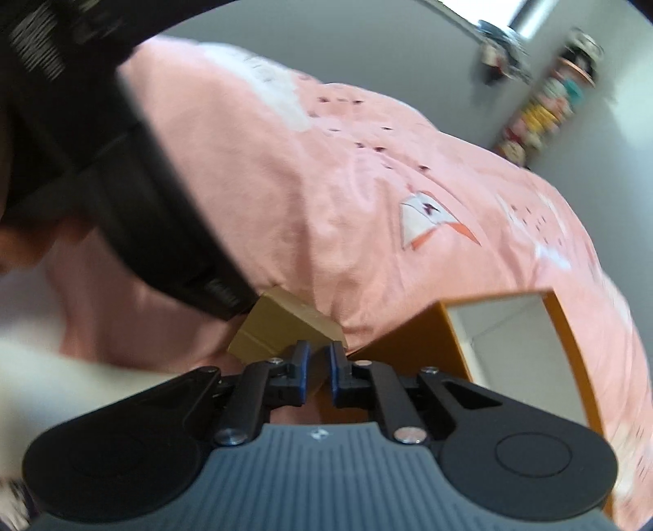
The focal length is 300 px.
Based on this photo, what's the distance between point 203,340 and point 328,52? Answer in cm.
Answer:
130.4 cm.
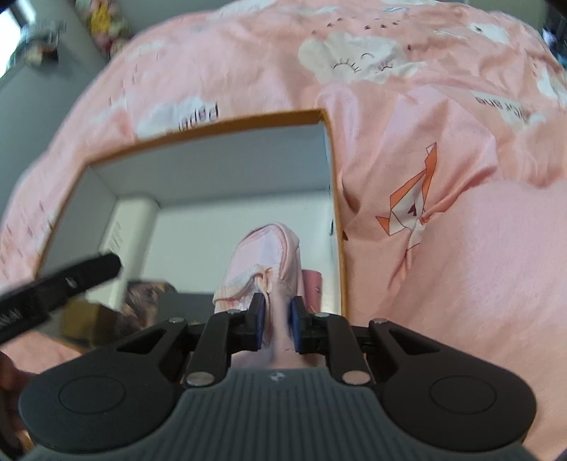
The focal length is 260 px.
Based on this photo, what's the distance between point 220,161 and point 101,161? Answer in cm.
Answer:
15.9 cm.
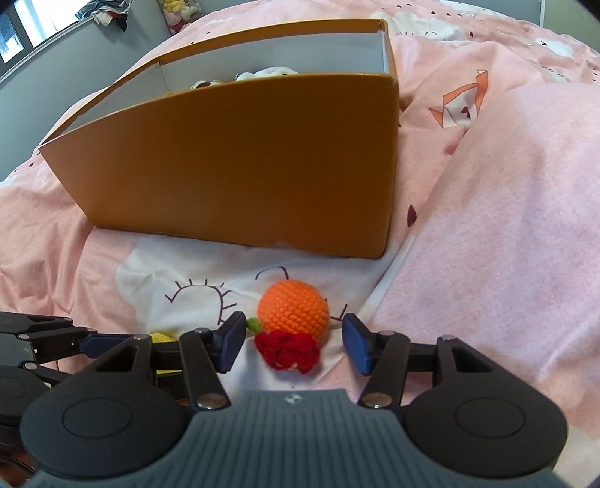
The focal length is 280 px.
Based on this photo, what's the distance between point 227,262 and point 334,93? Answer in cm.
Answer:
14.1 cm.
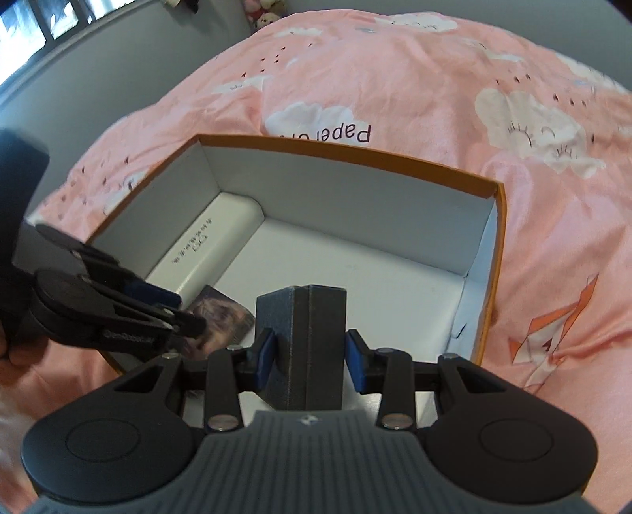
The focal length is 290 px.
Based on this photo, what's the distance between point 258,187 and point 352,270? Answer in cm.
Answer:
13.1 cm.
